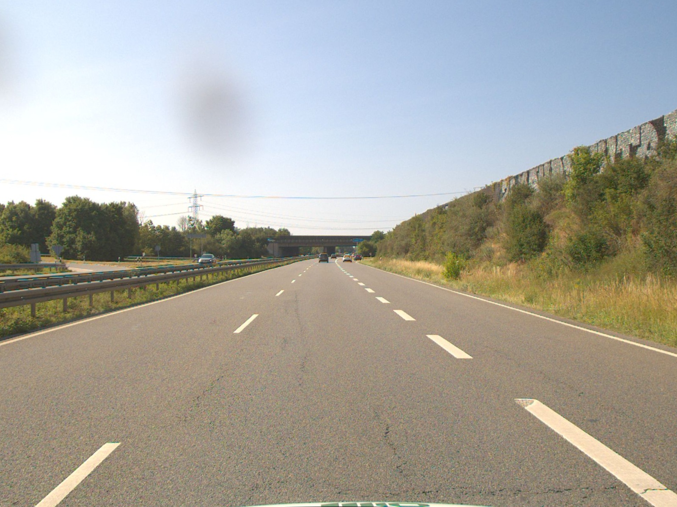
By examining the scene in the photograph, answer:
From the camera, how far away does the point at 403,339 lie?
12578 mm

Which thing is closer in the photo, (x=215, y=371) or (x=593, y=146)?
(x=215, y=371)

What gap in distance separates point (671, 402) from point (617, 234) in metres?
20.9

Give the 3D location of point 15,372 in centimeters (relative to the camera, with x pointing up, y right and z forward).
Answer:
(-147, -420, 889)

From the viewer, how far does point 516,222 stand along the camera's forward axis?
36165 millimetres

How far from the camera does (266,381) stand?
826cm

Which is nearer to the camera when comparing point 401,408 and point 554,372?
point 401,408

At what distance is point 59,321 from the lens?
1577cm

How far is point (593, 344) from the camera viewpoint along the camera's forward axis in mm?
11982

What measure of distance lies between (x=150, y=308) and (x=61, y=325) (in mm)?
5161

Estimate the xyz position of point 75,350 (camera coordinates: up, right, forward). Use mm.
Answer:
(-1494, -4258, 11056)

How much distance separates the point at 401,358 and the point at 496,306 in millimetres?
11363

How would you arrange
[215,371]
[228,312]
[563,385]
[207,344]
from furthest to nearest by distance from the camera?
[228,312] → [207,344] → [215,371] → [563,385]

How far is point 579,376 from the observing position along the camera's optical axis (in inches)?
340

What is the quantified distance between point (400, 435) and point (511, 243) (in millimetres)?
32056

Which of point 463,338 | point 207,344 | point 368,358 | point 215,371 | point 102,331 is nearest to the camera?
point 215,371

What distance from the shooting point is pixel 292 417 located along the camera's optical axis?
21.2 ft

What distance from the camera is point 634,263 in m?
22.4

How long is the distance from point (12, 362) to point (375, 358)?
5.24 metres

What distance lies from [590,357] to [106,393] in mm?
7118

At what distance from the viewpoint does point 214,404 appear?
23.1ft

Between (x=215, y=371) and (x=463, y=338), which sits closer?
(x=215, y=371)

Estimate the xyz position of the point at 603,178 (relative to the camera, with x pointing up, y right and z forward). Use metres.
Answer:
(3.16, 11.70, 30.16)
